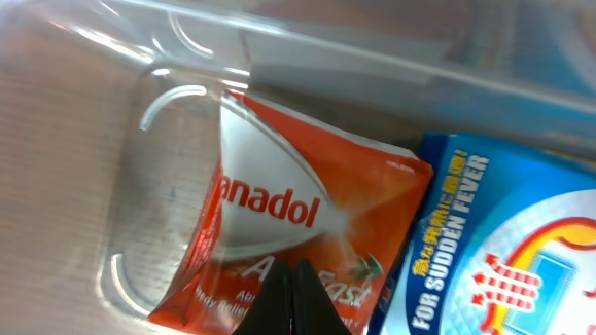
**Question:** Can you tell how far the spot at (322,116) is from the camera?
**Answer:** Roughly 13.8 cm.

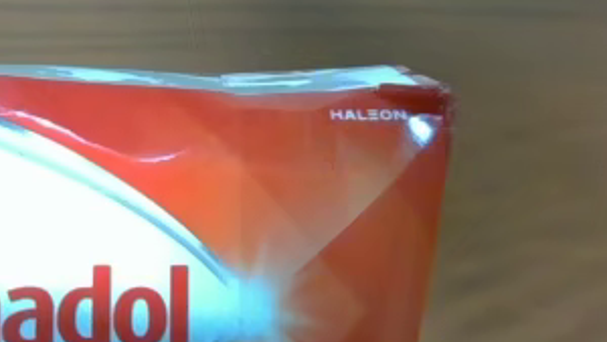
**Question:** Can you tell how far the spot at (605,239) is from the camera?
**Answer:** Roughly 37.0 cm.

